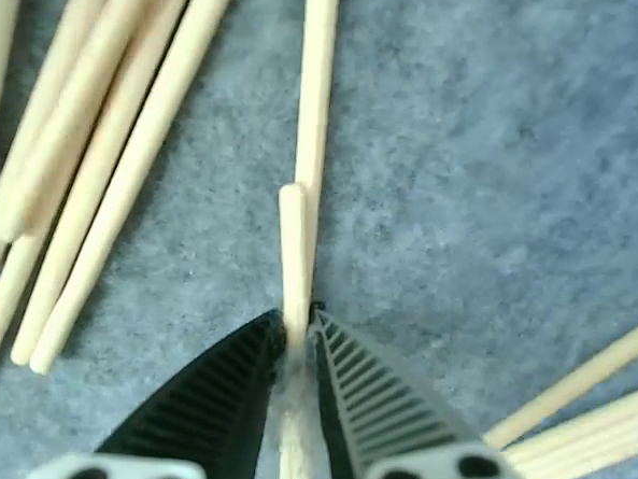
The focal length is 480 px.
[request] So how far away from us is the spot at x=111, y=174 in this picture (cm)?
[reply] Its depth is about 10.4 centimeters.
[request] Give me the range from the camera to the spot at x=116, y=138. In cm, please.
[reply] 9.9 centimeters or so.
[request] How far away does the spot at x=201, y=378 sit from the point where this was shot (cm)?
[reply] The depth is 9.9 centimeters.
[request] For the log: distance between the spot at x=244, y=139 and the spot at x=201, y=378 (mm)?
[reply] About 50 millimeters.
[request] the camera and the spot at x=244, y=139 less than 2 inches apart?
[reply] no
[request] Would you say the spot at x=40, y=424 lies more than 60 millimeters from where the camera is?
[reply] yes
